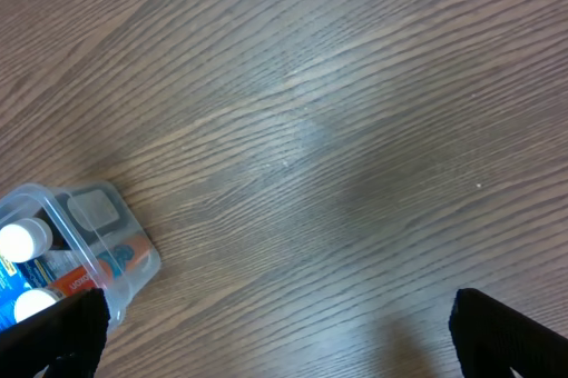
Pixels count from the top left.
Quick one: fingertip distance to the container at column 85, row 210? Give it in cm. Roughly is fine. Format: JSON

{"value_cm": 27}

